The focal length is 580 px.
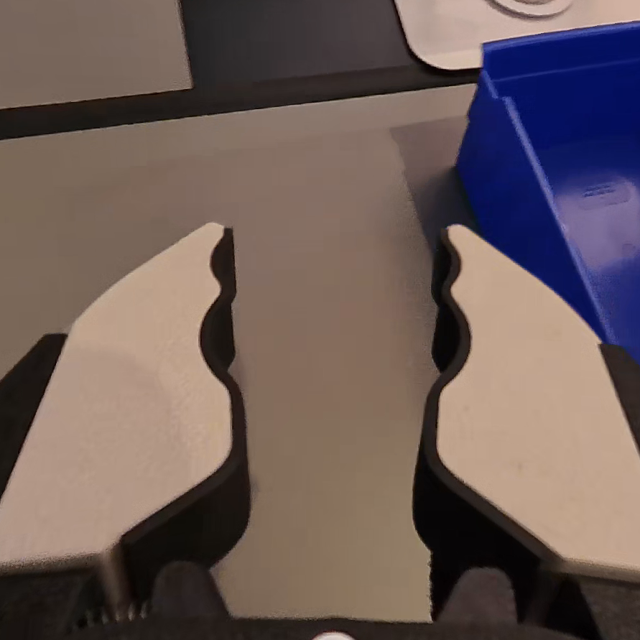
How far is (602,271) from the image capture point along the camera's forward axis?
370mm

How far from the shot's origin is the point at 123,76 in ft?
1.281

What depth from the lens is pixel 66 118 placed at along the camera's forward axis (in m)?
0.377

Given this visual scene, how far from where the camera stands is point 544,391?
84 mm

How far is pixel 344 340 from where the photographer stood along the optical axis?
345 mm

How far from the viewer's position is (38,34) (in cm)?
39.7

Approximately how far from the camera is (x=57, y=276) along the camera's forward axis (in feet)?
1.128

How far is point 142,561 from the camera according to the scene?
0.222 ft
